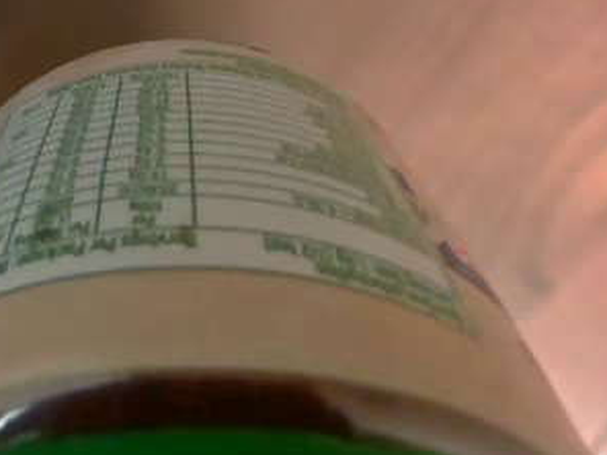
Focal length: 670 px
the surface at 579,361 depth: 8.2 inches
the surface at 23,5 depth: 5.1 inches
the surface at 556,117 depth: 7.3 inches
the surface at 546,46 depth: 7.0 inches
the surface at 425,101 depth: 6.7 inches
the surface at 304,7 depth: 6.0 inches
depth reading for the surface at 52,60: 5.3 inches
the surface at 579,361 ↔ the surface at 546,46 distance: 3.6 inches
